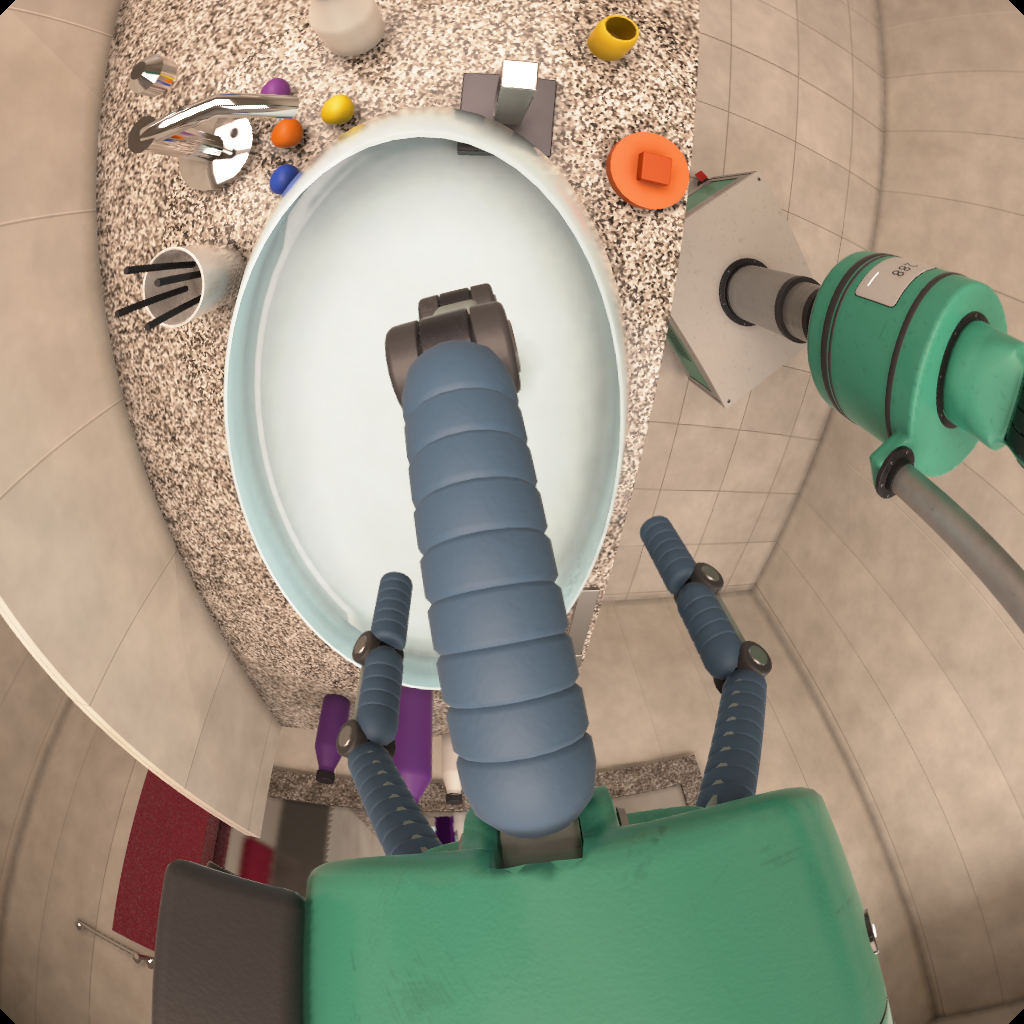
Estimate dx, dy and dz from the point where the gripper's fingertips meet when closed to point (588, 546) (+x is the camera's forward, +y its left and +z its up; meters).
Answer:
(0.469, -0.117, -0.061)

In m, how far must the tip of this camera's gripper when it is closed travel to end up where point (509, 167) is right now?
0.42

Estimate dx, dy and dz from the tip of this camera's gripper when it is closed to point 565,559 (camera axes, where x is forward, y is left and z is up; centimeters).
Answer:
(52.1, -8.9, -8.6)

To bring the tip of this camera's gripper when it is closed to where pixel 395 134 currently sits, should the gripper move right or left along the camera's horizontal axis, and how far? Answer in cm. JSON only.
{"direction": "left", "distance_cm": 9.8}

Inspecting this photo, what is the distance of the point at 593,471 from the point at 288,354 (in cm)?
44.6

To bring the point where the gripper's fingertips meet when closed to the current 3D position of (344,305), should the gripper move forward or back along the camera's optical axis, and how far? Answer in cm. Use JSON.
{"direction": "forward", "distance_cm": 26.7}

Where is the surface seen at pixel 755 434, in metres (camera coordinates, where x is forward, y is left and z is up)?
(1.582, -1.018, 0.324)

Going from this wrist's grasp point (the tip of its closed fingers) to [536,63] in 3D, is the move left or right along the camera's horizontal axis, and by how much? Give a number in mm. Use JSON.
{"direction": "right", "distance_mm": 21}

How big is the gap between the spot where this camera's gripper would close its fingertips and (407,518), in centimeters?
47.8

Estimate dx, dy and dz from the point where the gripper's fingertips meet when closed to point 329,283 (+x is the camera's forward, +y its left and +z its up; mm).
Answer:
(249, 213, 260)

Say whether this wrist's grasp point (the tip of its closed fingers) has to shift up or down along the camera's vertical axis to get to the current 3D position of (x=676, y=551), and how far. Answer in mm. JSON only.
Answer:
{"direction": "down", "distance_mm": 25}

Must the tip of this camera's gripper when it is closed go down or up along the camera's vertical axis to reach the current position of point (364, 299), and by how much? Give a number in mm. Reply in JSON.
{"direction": "up", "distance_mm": 241}

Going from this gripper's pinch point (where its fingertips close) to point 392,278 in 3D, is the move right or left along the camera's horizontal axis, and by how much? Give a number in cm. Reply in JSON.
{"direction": "left", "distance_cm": 13.7}

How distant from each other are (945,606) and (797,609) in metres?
0.86

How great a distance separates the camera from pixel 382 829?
9.3 centimetres

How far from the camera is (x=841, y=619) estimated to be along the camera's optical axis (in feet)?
4.78

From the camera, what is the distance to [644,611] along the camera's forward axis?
2.01 meters

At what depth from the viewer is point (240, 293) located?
0.32 metres

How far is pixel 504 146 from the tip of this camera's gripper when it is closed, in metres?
0.33

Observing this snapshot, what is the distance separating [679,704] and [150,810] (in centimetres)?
208.1
